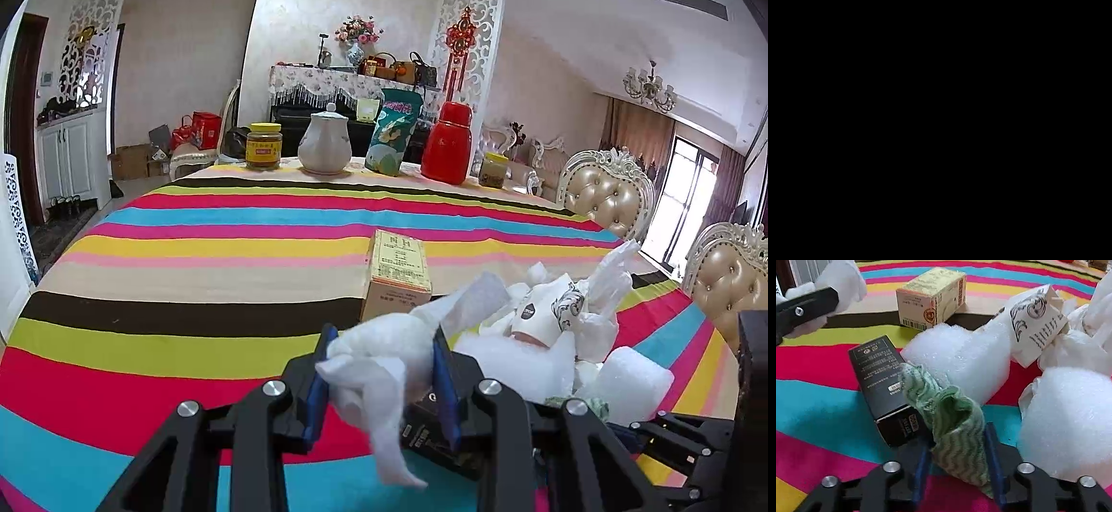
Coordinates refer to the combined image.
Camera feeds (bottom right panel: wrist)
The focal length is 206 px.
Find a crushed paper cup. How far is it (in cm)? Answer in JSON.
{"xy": [1036, 324], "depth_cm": 13.8}
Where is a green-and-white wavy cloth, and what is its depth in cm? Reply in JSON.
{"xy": [955, 425], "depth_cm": 10.8}
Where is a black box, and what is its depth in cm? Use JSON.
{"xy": [886, 385], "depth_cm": 13.2}
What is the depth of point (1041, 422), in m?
0.102
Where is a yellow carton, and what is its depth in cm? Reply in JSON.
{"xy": [932, 298], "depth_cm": 21.1}
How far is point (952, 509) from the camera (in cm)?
11.1
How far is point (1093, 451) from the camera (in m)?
0.072
